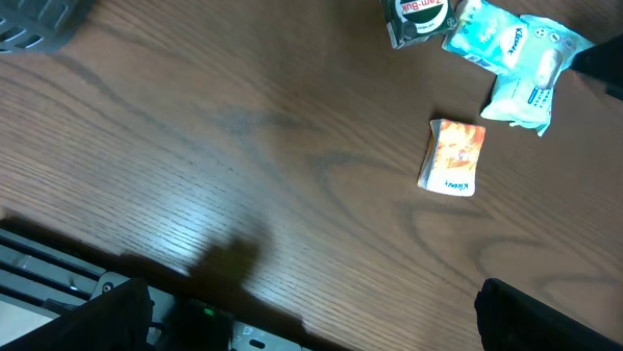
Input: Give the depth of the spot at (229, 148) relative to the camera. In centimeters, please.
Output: 33.2 cm.
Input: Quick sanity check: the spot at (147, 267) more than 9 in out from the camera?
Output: Yes.
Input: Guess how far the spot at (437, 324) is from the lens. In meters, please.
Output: 0.383 m.
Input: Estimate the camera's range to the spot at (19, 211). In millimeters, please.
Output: 305 mm.
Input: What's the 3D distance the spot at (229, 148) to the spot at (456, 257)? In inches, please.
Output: 10.9 in.
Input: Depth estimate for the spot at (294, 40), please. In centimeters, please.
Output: 33.7 cm.
